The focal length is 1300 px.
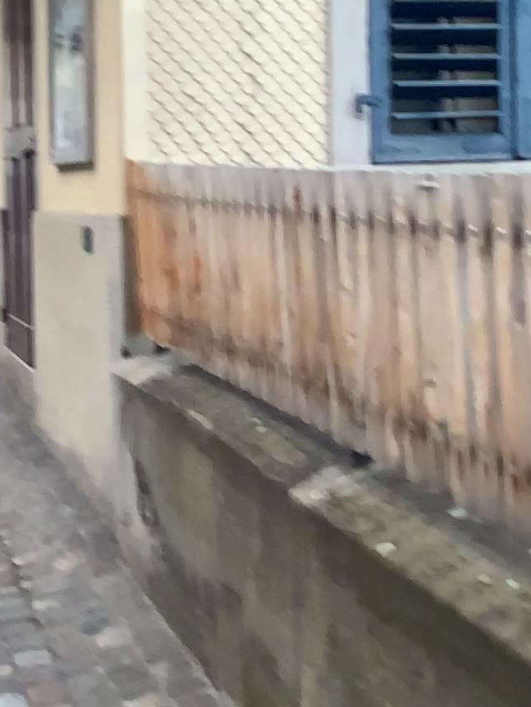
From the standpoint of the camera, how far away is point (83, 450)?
15.2ft

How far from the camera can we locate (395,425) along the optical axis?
2.36 metres

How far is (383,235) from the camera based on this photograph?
234cm

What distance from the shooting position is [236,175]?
2946 millimetres

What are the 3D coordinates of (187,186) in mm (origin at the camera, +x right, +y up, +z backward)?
(-191, 407, -3154)

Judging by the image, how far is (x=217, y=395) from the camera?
10.8 ft

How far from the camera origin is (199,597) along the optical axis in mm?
3290

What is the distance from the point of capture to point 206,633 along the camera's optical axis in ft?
10.7

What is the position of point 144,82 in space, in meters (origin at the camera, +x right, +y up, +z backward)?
(-0.38, 0.84, -3.98)

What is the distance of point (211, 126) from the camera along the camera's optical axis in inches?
159

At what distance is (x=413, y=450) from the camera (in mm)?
2325

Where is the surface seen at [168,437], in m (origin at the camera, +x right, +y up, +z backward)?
(-0.25, -0.22, -3.42)
